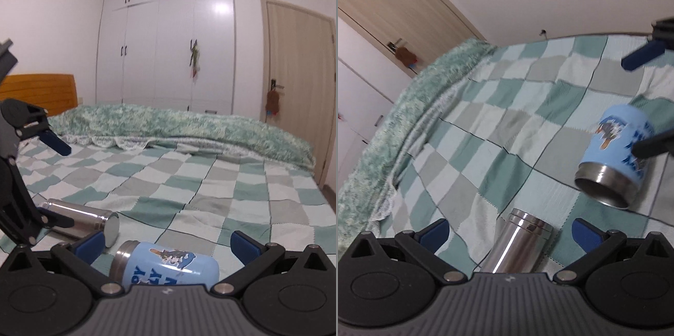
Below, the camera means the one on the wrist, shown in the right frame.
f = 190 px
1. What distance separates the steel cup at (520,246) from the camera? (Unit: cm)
approx. 22.1 cm
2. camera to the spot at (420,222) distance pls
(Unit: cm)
approx. 44.3 cm
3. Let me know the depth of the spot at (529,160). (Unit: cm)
approx. 34.1 cm
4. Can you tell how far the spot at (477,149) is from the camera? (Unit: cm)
approx. 45.2 cm
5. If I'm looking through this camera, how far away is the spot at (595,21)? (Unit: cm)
approx. 104.8 cm
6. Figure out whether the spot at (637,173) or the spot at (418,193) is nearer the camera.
the spot at (637,173)
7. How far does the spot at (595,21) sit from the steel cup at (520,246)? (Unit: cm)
approx. 161.9 cm
